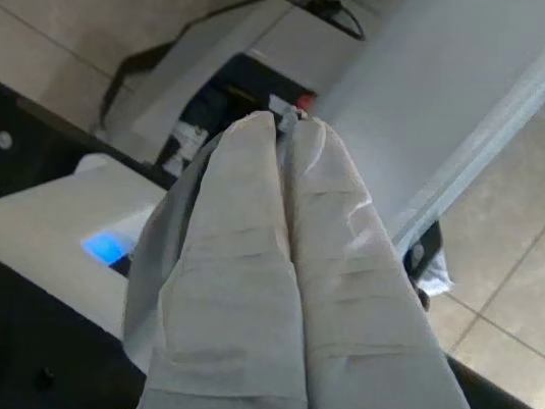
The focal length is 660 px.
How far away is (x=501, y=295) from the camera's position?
1.251 metres

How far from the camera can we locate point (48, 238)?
10.59 inches

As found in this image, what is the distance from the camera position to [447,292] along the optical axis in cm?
126.7

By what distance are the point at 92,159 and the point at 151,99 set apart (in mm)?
585

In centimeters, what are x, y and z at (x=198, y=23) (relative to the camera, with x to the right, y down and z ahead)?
(-11.4, -27.4, 98.0)

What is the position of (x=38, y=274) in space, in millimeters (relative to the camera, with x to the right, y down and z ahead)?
(-84, 25, 231)

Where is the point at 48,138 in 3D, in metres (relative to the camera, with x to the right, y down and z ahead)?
(-0.161, -0.048, 0.457)

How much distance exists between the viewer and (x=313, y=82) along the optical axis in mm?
999

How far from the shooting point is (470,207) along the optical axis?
48.37 inches

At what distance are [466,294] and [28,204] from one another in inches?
42.83

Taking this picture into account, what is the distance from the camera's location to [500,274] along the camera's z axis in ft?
4.079

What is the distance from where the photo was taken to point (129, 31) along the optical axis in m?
1.183

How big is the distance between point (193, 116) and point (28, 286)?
0.821 metres

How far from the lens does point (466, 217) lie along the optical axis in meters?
1.232

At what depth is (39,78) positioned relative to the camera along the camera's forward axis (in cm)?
123.1

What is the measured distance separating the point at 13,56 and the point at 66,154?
34.85 inches
